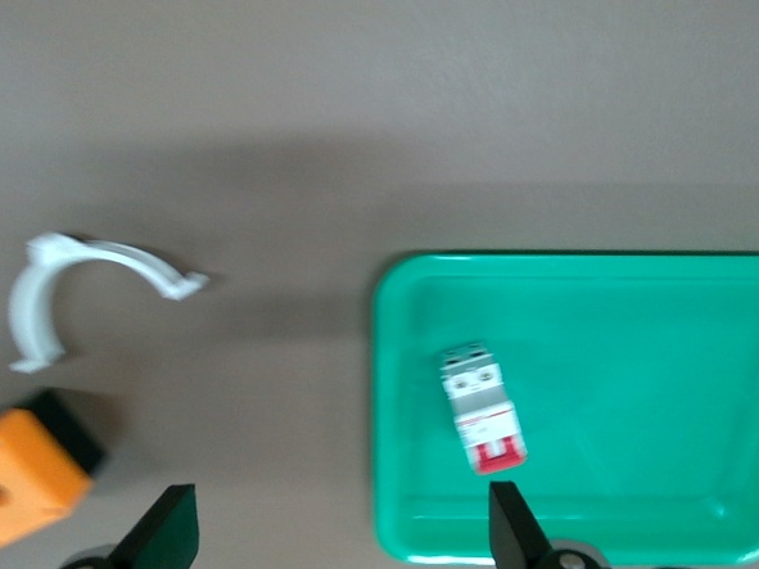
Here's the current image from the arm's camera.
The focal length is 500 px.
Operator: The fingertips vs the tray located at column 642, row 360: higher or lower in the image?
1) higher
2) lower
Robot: 2
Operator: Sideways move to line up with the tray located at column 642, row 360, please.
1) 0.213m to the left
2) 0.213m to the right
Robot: 2
